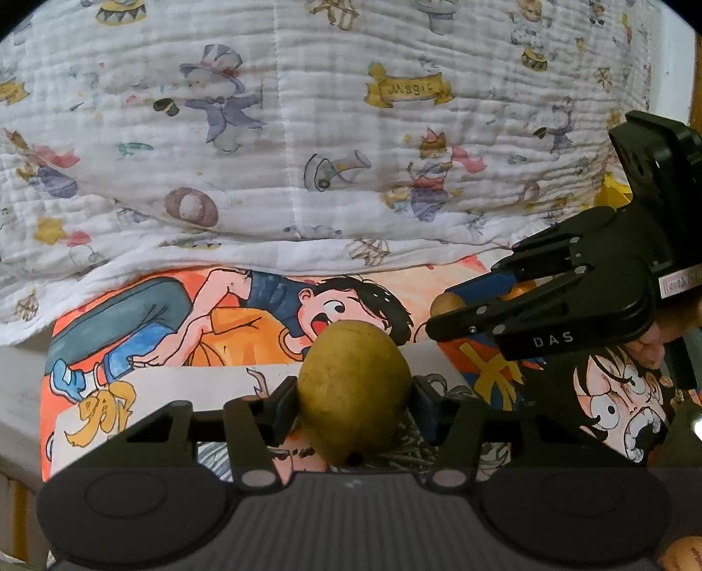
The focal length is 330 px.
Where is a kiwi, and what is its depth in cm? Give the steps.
Position in the image: (445, 302)
Opposite edges: (430, 308), (461, 297)
Span in pixels = sqrt((461 - 430)**2 + (308 - 297)**2) = 33 px
True span ~ 2.3 cm
Depth = focal length * true span / span in pixels = 330 * 2.3 / 33 = 23.0 cm
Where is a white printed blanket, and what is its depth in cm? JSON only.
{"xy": [306, 153], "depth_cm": 19.7}
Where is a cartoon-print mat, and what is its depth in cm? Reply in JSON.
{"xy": [175, 333], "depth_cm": 18.3}
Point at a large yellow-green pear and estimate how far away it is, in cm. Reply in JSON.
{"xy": [354, 390], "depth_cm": 12.6}
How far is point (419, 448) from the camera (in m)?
0.16
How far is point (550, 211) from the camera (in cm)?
33.2
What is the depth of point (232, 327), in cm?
19.8
